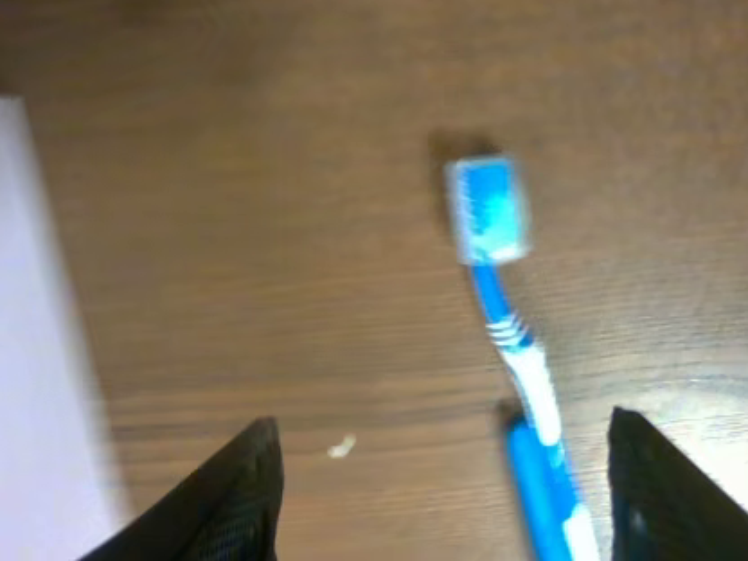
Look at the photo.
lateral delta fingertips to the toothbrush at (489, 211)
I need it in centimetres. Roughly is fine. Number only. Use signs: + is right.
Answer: 2
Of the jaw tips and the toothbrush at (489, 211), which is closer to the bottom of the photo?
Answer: the jaw tips
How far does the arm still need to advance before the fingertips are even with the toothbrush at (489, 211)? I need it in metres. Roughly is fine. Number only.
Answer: 0.12
